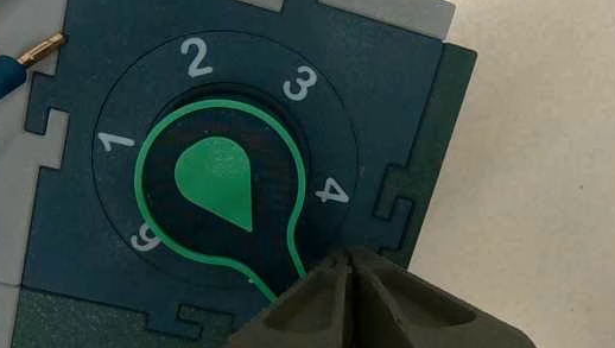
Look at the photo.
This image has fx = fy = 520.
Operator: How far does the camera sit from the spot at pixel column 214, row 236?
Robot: 13.2 cm
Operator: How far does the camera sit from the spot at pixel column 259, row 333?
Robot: 8.6 cm
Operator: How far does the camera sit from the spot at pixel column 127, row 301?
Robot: 15.3 cm
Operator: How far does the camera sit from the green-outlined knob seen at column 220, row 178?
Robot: 12.6 cm
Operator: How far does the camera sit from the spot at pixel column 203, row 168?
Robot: 12.5 cm
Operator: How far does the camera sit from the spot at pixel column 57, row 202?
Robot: 14.5 cm
